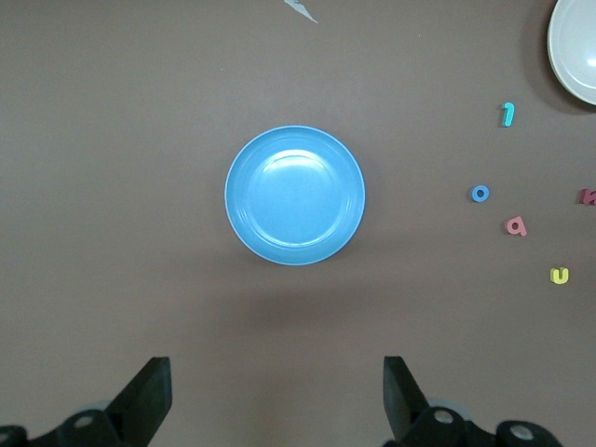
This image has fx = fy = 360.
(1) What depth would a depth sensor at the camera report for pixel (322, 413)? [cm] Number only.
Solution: 58.7
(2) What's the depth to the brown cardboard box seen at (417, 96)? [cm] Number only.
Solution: no brown cardboard box visible
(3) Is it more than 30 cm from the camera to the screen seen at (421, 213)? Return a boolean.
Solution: no screen in view
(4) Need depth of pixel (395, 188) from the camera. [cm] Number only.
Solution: 53.3
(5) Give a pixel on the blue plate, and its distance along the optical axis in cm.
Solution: (296, 195), 52.7 cm
